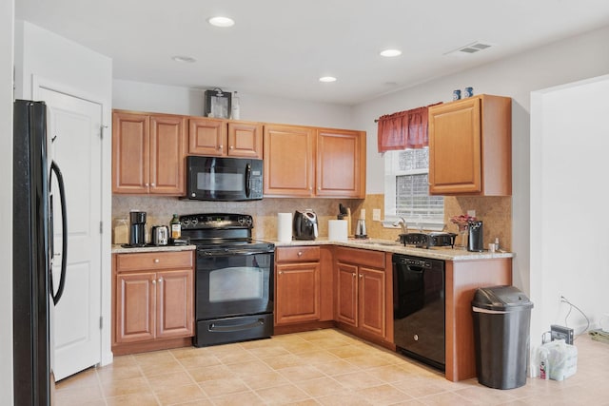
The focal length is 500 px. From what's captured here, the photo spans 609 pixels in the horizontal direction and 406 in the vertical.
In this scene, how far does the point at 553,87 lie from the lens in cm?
357

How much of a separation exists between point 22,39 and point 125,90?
1621 mm

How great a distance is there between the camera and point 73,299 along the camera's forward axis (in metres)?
3.62

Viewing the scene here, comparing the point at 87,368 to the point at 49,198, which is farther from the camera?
the point at 87,368

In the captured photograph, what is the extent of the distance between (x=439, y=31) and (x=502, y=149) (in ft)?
3.46

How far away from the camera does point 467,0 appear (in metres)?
2.89

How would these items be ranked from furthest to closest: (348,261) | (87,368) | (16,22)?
(348,261)
(87,368)
(16,22)

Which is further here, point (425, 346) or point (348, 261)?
point (348, 261)

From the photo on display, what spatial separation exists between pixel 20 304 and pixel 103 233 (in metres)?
2.16

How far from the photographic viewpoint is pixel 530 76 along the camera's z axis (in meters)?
3.75

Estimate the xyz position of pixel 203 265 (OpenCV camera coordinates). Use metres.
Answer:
(-0.91, 0.56, 4.46)

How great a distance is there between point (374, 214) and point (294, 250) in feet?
3.69

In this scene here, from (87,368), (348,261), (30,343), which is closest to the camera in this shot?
(30,343)

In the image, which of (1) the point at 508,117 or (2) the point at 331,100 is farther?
(2) the point at 331,100

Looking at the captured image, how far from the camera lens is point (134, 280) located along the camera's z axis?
418cm

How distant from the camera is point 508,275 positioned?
3830mm

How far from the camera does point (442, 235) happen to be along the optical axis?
4113 millimetres

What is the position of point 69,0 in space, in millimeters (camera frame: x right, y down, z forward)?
(-1379, -1192, 2914)

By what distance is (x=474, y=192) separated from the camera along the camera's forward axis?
379 cm

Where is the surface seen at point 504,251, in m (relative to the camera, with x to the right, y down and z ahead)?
(1.56, 0.38, 3.87)

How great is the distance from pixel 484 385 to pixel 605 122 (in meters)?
3.02

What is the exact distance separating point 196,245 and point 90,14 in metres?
2.12

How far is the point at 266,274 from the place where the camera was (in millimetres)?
4754
